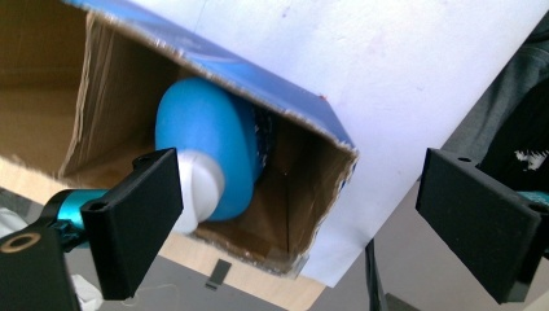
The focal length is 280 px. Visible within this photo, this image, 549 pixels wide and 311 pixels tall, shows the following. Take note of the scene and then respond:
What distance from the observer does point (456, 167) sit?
3.34 inches

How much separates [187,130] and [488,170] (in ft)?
1.522

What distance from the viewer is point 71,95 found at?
0.841 feet

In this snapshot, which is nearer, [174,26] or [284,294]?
[174,26]

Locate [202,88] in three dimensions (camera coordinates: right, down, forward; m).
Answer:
(-0.038, -0.036, 0.150)

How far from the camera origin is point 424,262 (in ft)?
3.872

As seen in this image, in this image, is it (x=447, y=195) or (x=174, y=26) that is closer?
(x=447, y=195)

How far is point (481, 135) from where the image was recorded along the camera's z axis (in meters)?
0.404

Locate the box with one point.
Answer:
[227, 68]

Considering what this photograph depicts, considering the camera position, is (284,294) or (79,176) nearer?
(79,176)

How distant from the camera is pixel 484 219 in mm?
74

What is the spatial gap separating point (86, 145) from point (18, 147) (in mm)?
43

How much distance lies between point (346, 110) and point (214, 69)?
197 millimetres

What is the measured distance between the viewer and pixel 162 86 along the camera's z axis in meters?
0.256

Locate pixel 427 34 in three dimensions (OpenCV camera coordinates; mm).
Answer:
(152, -120, 277)

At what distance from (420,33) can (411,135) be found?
0.349 feet

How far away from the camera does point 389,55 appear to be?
0.286m

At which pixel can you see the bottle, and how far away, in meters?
(207, 149), 0.140 meters

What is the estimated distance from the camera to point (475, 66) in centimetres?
28.5
